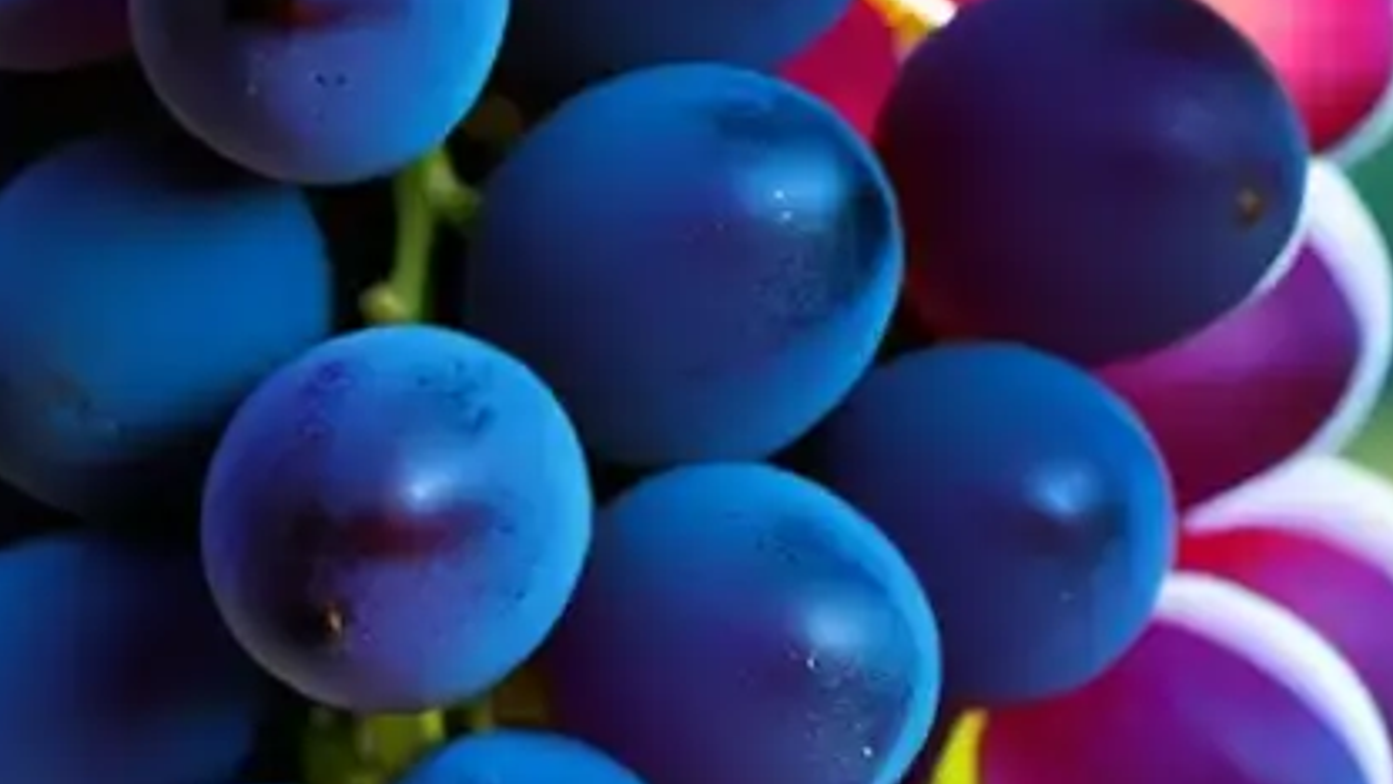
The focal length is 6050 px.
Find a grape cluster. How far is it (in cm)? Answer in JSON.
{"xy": [554, 410], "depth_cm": 28.6}
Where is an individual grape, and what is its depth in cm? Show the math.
Pixel: (688, 263)
Edge pixels: (473, 259), (899, 263)
Apparent size = √((899 − 473)² + (263 − 259)²) = 426 px
Real size ≈ 2.0 cm
Depth = focal length × real size ÷ apparent size = 6050 × 2.0 ÷ 426 = 28.4 cm
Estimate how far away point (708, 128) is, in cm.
28.8
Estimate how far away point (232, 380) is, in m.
0.292
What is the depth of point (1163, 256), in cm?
29.8
